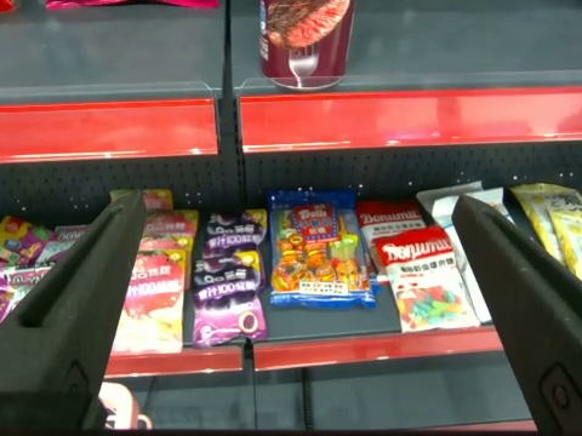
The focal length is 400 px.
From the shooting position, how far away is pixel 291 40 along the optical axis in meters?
0.258

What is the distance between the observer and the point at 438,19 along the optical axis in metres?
0.368

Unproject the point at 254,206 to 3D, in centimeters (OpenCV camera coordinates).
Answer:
(-7.1, -2.1, 75.7)

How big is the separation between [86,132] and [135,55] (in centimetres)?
8.3

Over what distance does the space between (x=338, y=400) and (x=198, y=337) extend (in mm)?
481

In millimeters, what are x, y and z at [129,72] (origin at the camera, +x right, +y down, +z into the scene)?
(-120, -108, 286)

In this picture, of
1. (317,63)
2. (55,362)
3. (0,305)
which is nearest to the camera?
(55,362)

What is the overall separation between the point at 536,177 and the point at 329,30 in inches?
29.55

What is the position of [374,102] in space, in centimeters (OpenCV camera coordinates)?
(5.7, -8.0, 27.6)

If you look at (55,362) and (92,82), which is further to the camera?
(92,82)

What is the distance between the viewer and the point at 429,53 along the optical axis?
0.314 meters

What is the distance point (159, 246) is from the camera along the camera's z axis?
25.36 inches

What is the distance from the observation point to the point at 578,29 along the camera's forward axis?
359 millimetres

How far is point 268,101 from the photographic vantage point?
0.272 m

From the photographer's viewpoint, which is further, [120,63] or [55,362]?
[120,63]

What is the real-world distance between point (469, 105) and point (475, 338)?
458 millimetres

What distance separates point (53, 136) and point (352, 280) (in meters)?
0.464

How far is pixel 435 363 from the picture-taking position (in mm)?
962

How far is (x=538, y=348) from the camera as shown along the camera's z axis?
9.5 cm

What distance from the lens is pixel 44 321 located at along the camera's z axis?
0.266 feet

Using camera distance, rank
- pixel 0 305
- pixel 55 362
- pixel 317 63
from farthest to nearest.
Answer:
pixel 0 305 > pixel 317 63 > pixel 55 362

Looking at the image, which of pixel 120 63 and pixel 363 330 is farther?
pixel 363 330

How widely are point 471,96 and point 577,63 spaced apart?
0.330ft
